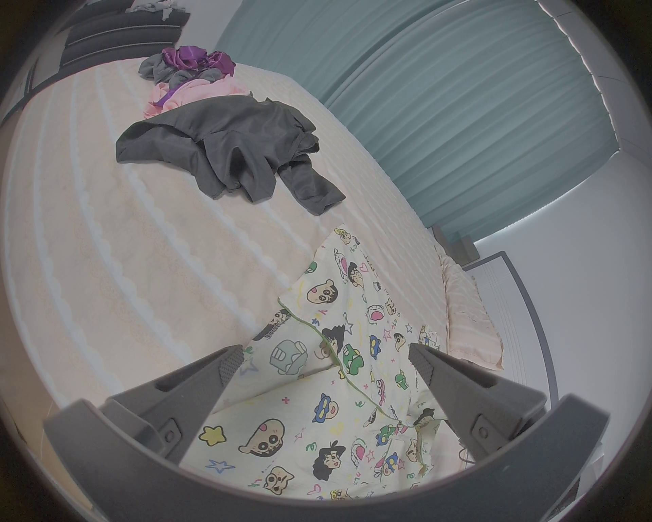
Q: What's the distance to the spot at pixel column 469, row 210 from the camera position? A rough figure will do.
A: approximately 123 cm
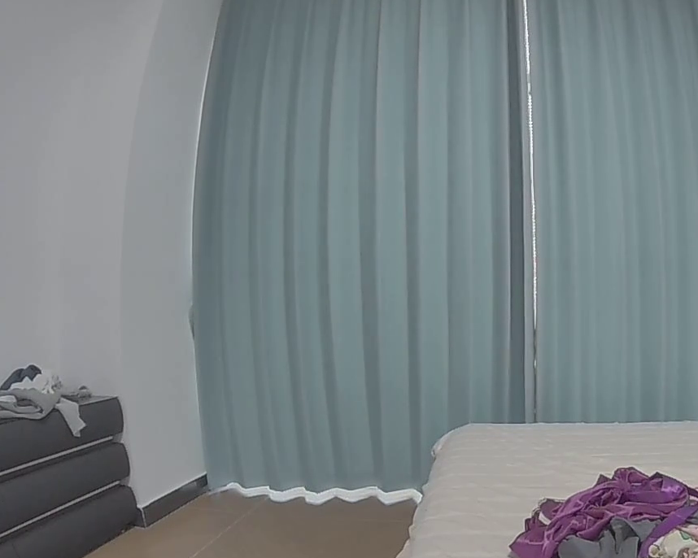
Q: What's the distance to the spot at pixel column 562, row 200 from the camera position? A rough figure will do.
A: approximately 168 cm
